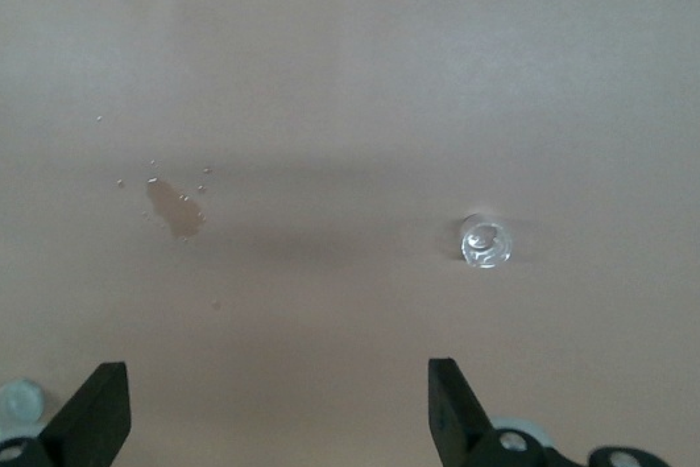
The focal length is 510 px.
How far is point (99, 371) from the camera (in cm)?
16.1
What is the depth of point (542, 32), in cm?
55.1
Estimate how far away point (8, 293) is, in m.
0.73
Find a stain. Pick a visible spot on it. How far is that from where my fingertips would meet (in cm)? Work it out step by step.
Where the fingertips would meet: pixel (280, 367), depth ≈ 16.4 cm
Stain: pixel (174, 206), depth ≈ 66.3 cm
Ahead = object depth - fingertip depth = 66.3 - 16.4 = 49.9 cm
Right of the fingertips ≈ -17.0 cm
Down from the fingertips ≈ -2.8 cm
Straight-line distance = √(ahead² + right² + down²) = √(49.9² + (-17.0)² + (-2.8)²) = 52.8 cm
